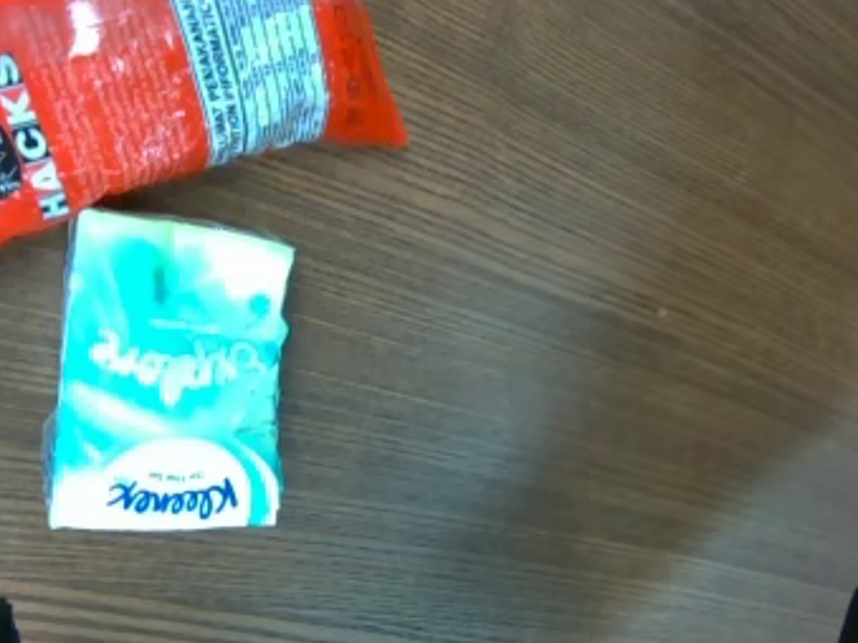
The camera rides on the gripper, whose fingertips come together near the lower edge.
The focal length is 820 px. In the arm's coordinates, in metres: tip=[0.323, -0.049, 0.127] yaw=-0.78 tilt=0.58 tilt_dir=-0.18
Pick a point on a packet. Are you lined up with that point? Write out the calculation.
Packet: pixel (160, 436)
Spot straight below the gripper: (200, 425)
Gap right in the image ≈ -0.009 m
Gap up in the image ≈ -0.002 m
Image right, in the arm's axes = (cos(yaw), sin(yaw)) = (cos(-0.78), sin(-0.78)) = (0.711, -0.703)
Image up, in the arm's axes = (-sin(yaw), cos(yaw)) = (0.703, 0.711)
Move = gap right × image right + gap up × image up = -0.009 × (0.711, -0.703) + (-0.002) × (0.703, 0.711) = (-0.008, 0.005) m
New position = tip + move = (0.323, -0.049) + (-0.008, 0.005) = (0.315, -0.044) m
Distance to move = √((-0.008)² + 0.005²) = 0.009 m
Lined up (within 0.02 m)? 0.009 < 0.02, so yes
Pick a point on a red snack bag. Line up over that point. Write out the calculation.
Red snack bag: pixel (18, 46)
Spot straight below the gripper: (200, 425)
Gap right in the image ≈ -0.034 m
Gap up in the image ≈ 0.080 m
Image right, in the arm's axes = (cos(yaw), sin(yaw)) = (cos(-0.78), sin(-0.78)) = (0.711, -0.703)
Image up, in the arm's axes = (-sin(yaw), cos(yaw)) = (0.703, 0.711)
Move = gap right × image right + gap up × image up = -0.034 × (0.711, -0.703) + 0.080 × (0.703, 0.711) = (0.032, 0.081) m
New position = tip + move = (0.323, -0.049) + (0.032, 0.081) = (0.355, 0.032) m
Distance to move = √(0.032² + 0.081²) = 0.087 m
Lined up before the move (within 0.02 m)? 0.087 ≥ 0.02, so no
